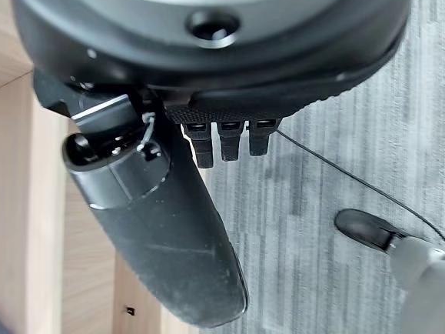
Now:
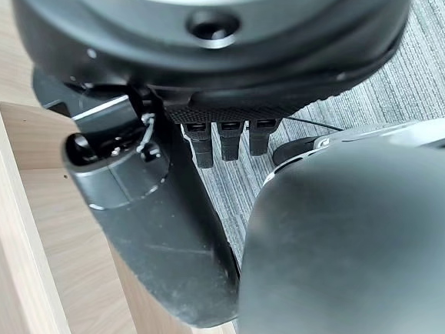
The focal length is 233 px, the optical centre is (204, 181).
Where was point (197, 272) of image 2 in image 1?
moved
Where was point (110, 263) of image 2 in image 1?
hidden
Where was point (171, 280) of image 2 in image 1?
moved
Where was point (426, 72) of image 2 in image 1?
out of view
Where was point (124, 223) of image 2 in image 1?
on the gripper
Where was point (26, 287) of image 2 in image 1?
[39, 235]
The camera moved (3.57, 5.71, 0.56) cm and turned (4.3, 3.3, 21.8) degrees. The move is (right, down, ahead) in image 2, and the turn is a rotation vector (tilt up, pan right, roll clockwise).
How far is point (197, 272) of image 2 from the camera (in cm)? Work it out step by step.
Same point in image 1: it moved, so can't triangulate
Depth by eye ~ 8.4 cm
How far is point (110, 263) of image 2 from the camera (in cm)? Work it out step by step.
Same point in image 1: hidden, so can't triangulate
Depth by eye ~ 74.5 cm
